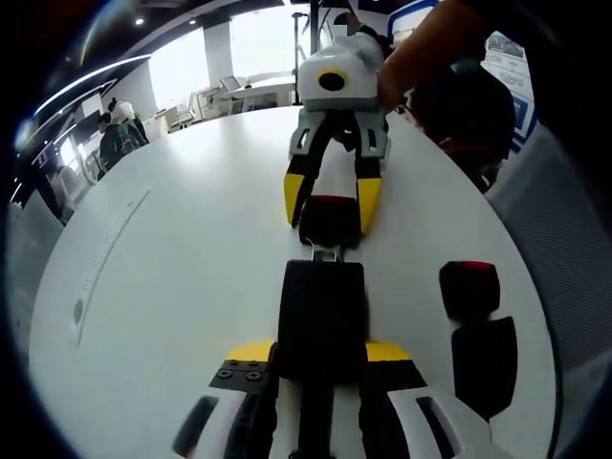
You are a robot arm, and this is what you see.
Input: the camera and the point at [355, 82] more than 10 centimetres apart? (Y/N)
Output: Y
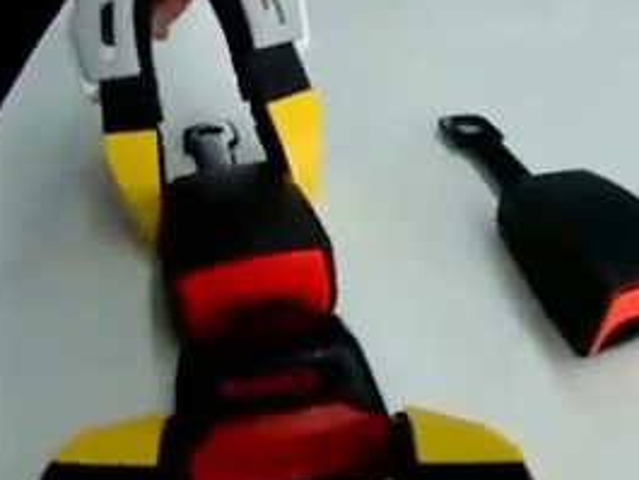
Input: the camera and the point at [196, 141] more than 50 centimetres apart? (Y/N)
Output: N
